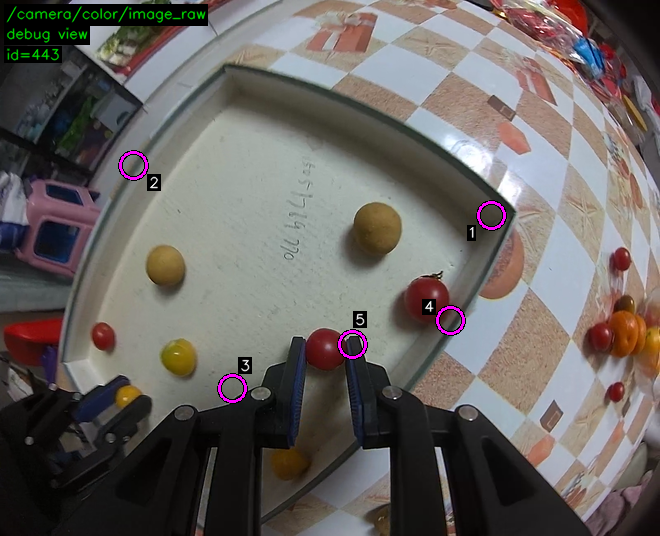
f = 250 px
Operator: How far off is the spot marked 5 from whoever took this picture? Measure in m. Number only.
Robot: 0.110
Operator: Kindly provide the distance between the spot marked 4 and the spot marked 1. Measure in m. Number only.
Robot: 0.062
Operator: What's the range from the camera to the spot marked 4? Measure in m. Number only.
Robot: 0.102
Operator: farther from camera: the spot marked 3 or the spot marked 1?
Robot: spot marked 3
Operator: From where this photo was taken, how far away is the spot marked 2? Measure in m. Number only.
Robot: 0.122
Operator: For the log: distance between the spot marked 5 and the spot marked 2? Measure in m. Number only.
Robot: 0.177
